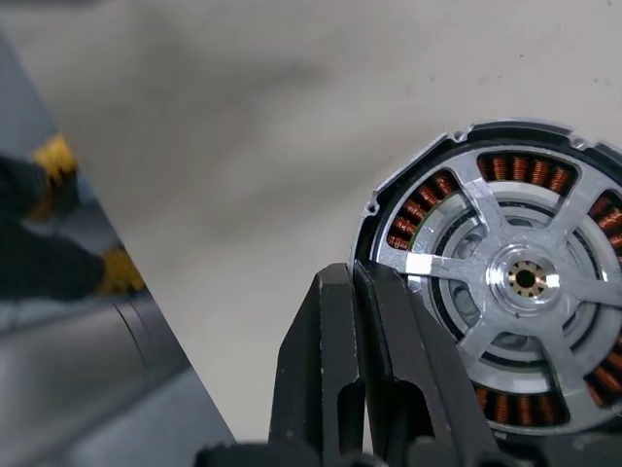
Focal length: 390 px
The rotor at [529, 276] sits 98 mm from the camera.
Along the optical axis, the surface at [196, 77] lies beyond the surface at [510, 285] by 74 mm.
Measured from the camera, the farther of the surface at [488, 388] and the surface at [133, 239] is the surface at [133, 239].
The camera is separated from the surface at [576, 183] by 102 mm.
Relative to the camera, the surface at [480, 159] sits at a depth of 109 mm.
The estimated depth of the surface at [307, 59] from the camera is 168 mm.
